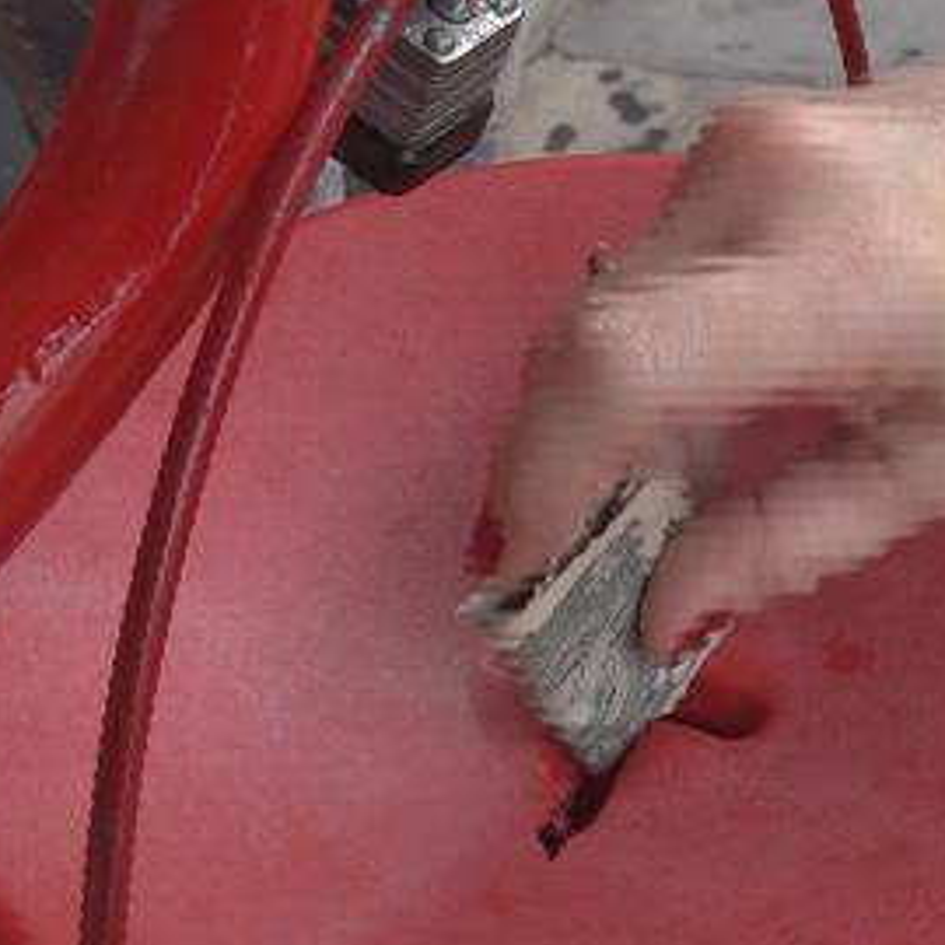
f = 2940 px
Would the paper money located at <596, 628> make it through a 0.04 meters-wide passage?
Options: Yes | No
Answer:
No
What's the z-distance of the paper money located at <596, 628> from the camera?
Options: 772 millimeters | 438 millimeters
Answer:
772 millimeters
